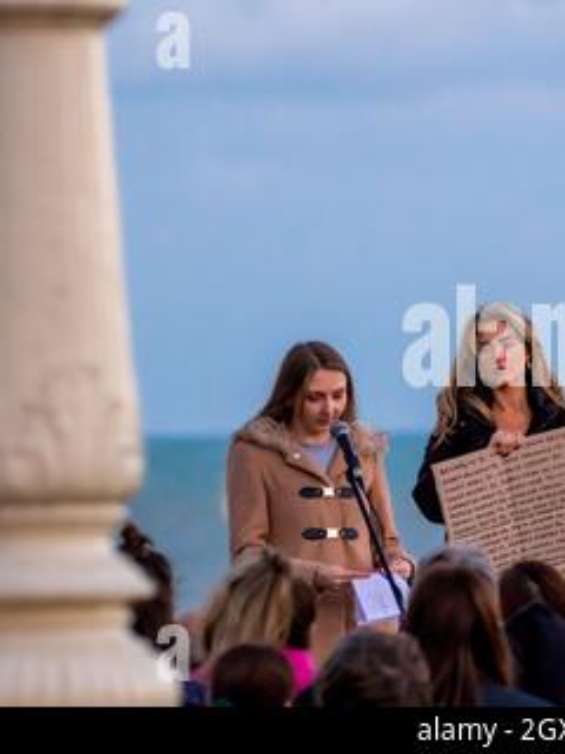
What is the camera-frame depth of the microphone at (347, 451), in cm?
1570.3
